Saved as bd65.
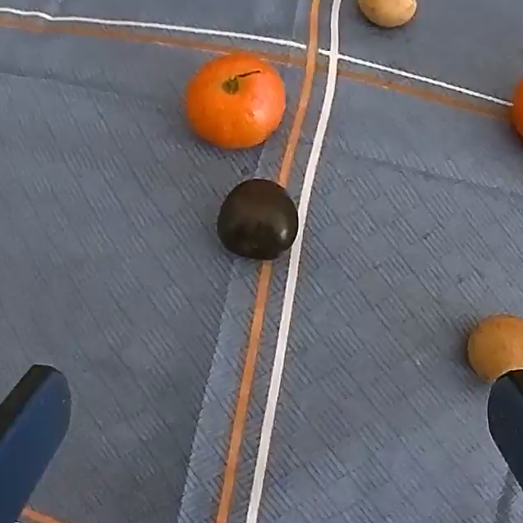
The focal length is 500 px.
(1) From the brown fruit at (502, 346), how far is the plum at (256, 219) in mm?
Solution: 97
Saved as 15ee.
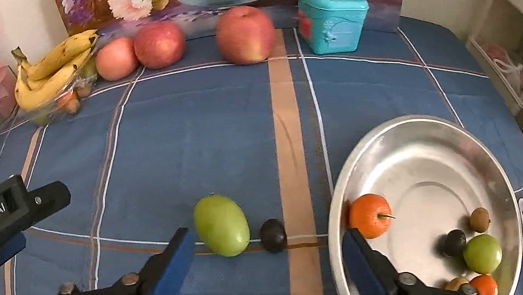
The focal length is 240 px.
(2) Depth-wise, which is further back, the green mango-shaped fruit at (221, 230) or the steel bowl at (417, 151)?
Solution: steel bowl
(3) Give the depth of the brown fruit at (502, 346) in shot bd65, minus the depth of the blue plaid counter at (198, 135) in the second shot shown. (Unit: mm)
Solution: -80
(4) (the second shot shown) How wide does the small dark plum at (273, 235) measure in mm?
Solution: 21
